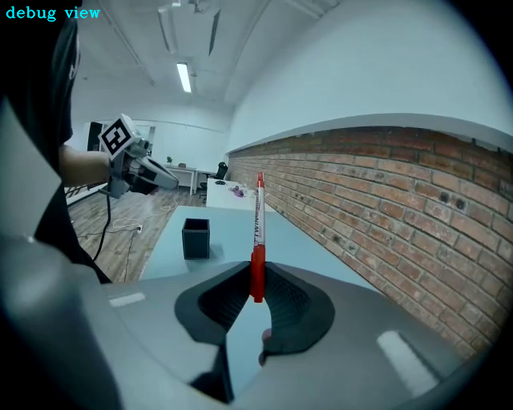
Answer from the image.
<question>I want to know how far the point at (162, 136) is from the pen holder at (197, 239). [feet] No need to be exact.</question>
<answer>About 14 ft</answer>
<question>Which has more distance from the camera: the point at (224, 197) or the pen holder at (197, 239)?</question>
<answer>The point at (224, 197)</answer>
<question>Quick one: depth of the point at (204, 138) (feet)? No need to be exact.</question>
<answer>About 11 ft</answer>
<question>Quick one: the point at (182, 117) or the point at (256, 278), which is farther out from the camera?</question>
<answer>The point at (182, 117)</answer>
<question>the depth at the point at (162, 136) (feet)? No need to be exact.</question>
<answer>About 9 ft</answer>
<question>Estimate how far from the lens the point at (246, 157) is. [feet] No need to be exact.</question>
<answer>About 6 ft</answer>
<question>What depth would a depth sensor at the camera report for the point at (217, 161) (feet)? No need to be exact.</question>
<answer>About 12 ft</answer>
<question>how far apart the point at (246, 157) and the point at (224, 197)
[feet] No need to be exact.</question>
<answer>About 4 ft</answer>
